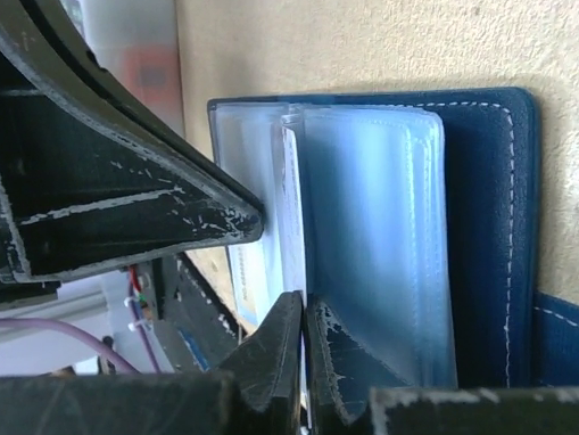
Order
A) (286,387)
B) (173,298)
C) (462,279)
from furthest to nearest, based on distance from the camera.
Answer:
1. (173,298)
2. (462,279)
3. (286,387)

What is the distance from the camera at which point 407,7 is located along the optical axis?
11.2 centimetres

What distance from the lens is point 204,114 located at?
24.3 centimetres

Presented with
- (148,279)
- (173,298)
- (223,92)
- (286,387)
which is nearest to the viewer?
(286,387)

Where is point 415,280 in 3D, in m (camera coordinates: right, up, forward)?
(0.029, -0.014, 0.111)

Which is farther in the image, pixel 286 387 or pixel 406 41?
pixel 406 41

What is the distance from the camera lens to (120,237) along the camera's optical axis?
0.578 ft

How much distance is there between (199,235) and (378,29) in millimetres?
97

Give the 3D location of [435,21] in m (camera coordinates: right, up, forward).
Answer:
(0.032, 0.043, 0.106)

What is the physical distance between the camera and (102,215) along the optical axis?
0.560ft

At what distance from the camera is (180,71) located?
0.257 m

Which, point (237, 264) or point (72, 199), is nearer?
point (72, 199)

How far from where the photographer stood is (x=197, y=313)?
32.9 cm

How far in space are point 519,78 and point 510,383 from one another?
2.45 inches

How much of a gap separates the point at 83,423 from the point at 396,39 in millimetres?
109

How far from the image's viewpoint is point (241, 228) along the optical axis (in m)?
0.183

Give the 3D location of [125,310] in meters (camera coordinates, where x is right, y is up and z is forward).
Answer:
(-0.194, -0.110, 0.594)

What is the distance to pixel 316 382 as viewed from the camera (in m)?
0.080

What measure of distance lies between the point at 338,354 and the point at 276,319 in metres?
0.024

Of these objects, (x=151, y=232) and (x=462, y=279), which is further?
(x=151, y=232)

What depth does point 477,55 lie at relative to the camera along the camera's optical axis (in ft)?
0.324

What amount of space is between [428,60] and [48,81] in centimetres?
10.2

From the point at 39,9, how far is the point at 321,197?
10.3 cm
